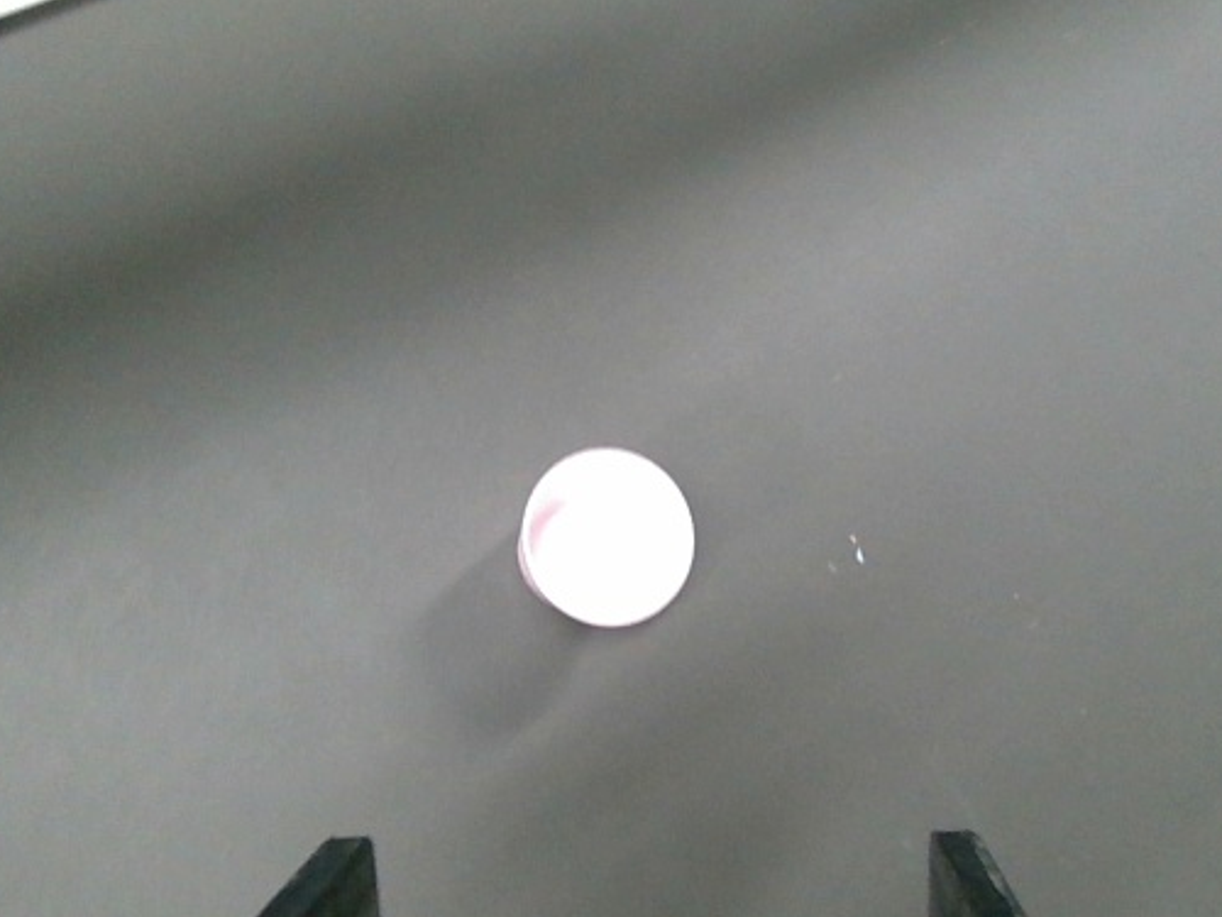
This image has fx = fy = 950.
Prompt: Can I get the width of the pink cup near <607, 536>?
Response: around 7.9 cm

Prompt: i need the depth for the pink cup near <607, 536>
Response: around 42.0 cm

